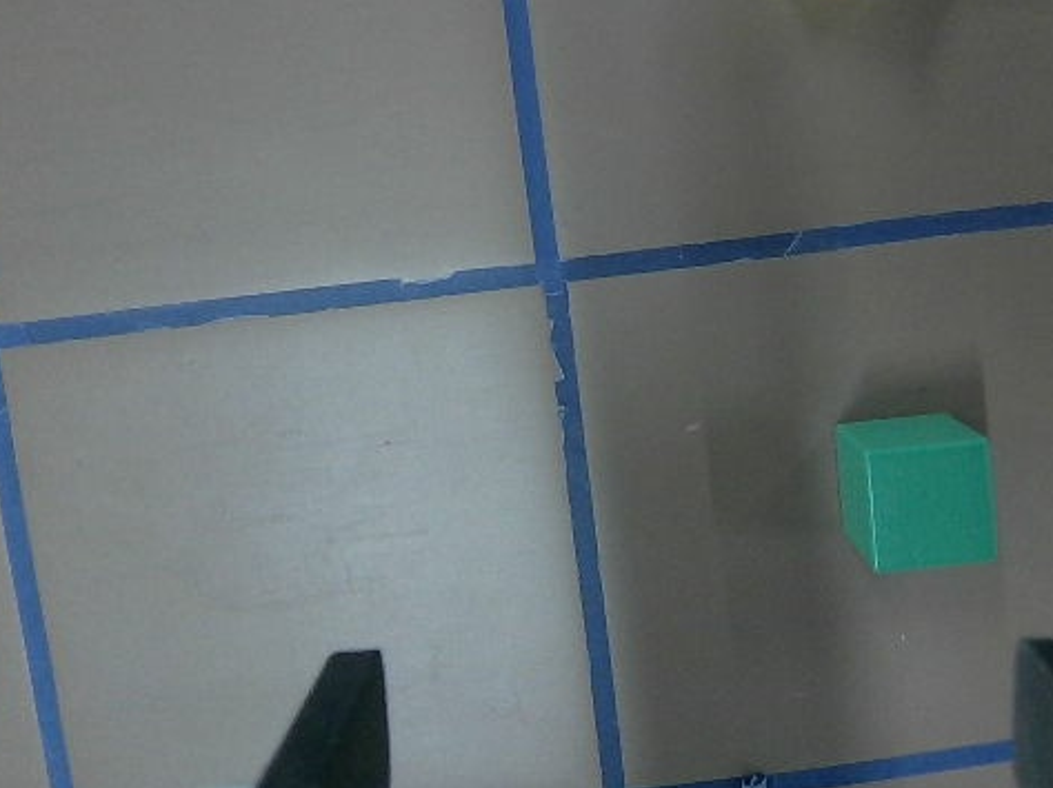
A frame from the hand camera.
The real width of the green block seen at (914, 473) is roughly 6.1 cm.
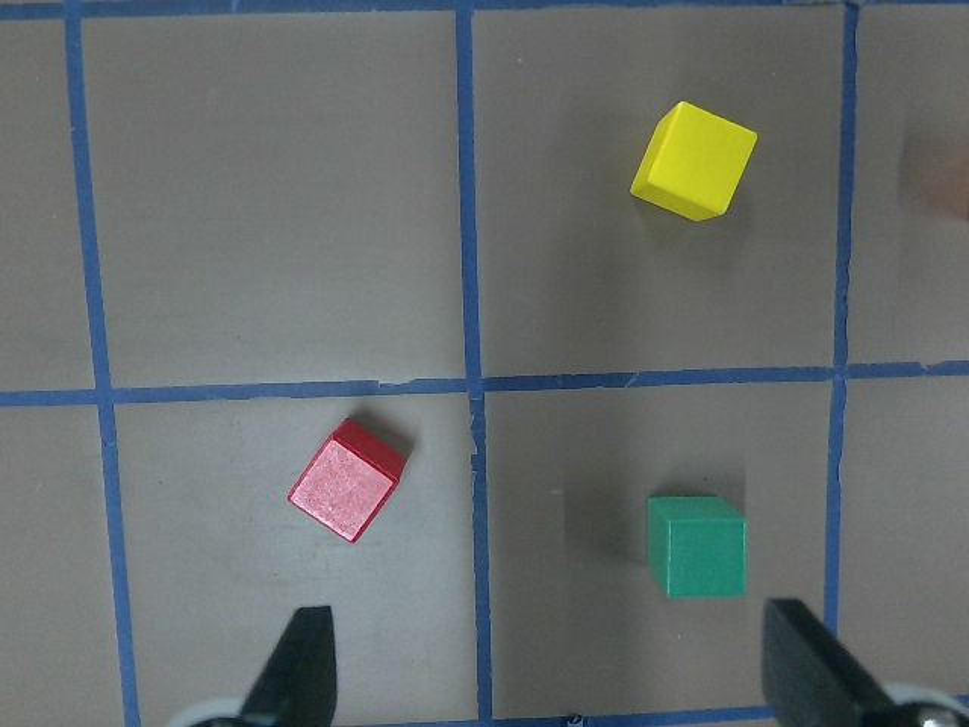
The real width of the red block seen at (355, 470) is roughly 4.9 cm.
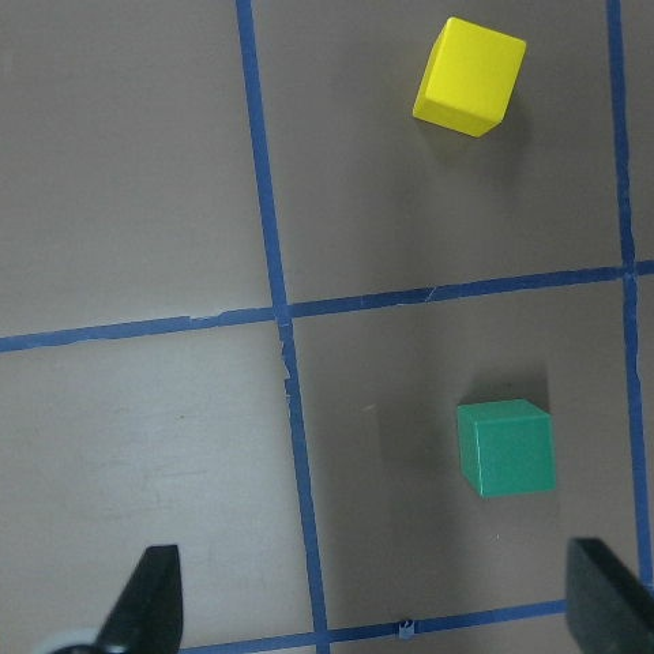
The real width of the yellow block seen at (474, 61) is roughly 5.2 cm.
